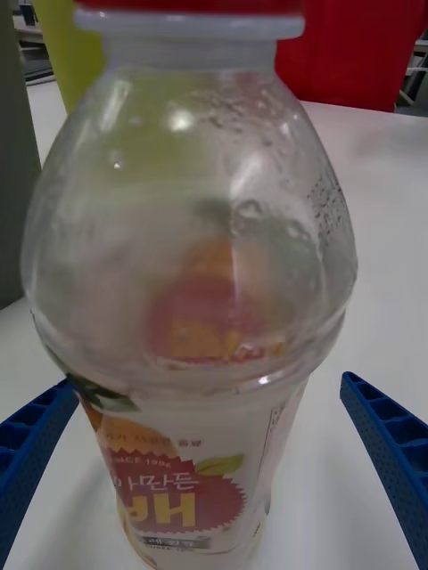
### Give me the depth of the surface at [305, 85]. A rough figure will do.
around 0.78m

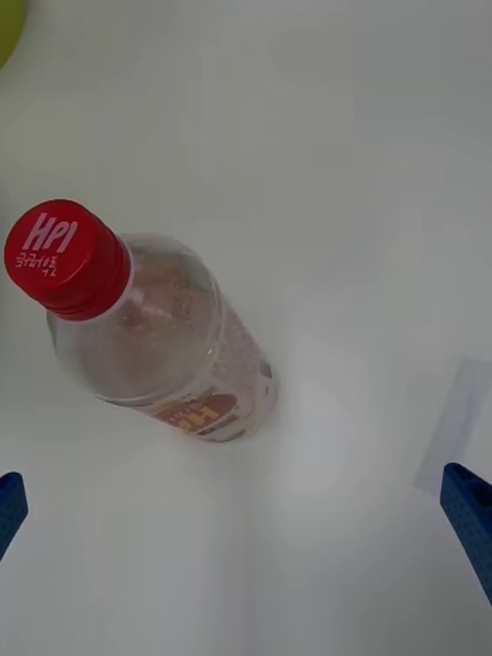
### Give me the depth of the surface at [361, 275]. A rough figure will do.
around 0.35m

